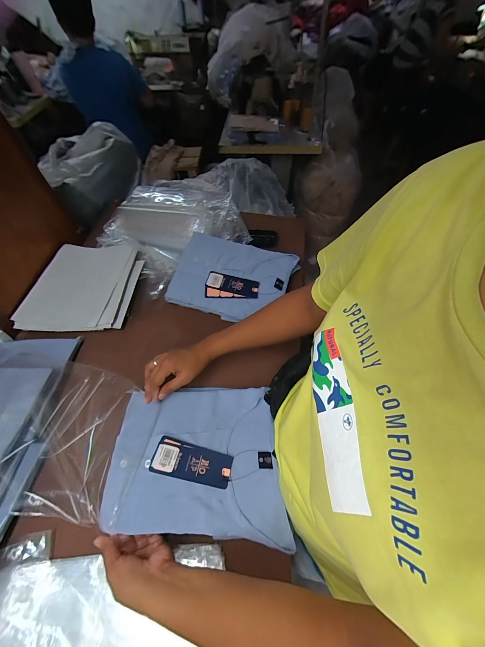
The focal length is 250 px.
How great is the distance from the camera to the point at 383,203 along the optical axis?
26.8 cm

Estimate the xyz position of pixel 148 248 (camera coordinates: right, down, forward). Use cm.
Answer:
(-26.5, -21.1, 70.5)

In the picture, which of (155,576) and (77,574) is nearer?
(155,576)

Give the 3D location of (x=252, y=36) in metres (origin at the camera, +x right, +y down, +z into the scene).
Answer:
(0.060, -1.655, 1.443)

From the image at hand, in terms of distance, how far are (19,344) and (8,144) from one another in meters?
0.438

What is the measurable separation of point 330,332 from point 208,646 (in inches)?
13.10

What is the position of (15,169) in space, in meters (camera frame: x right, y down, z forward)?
(-0.510, -0.346, 0.563)

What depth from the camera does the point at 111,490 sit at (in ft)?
1.190

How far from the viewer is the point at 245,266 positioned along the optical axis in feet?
2.059

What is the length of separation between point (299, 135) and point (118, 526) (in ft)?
5.696

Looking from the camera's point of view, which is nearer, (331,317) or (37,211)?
(331,317)

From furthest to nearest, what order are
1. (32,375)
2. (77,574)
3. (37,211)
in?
1. (37,211)
2. (32,375)
3. (77,574)

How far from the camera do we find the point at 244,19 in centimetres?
148.8

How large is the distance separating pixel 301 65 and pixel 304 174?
0.444m

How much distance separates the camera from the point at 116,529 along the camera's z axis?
332mm

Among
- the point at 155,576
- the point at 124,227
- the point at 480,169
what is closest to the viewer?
the point at 480,169

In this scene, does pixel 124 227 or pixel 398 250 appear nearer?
pixel 398 250

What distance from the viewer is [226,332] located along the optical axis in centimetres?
46.8

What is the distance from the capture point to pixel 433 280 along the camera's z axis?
0.170m

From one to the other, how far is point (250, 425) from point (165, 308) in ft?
1.098

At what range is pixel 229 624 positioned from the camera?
0.247 m

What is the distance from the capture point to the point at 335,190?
4.369 ft

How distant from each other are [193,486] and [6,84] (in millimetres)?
2584
